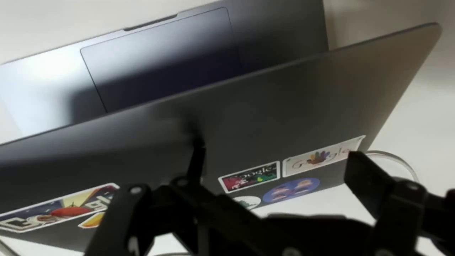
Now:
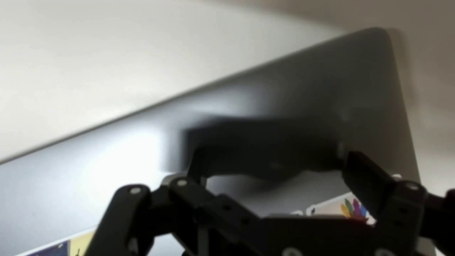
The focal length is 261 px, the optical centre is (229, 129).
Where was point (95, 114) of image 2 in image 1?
[116, 22]
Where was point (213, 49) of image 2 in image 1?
out of view
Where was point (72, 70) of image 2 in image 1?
out of view
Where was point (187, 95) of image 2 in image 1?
[182, 13]
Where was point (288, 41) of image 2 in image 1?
out of view
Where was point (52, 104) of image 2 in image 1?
[85, 11]
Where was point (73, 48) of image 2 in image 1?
out of view
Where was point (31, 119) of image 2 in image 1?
[70, 21]
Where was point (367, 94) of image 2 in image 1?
[304, 24]
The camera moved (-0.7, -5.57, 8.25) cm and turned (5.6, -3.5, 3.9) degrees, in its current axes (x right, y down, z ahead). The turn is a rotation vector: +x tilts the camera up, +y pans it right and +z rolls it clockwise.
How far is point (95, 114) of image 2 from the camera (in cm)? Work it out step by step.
Same point in image 1: (116, 22)
Lens distortion: small
Without the rotation = (116, 22) rotated by (-5.6, 3.5, -3.9) degrees = (132, 60)
Shift in y = 60 - 114 = -54 px
Pixels from centre = 60 - 129 = -69 px
Depth = (focal length × move down - pixels from centre × move ahead) / shift = (261 × (-5.57) - (-69) × 8.25) / (-54) = (-1453.77 - (-569.25)) / (-54) = -884.52 / (-54) = 16.4 cm
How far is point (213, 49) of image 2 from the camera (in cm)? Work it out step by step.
Same point in image 1: out of view, so can't triangulate
Estimated depth ≈ 15.6 cm
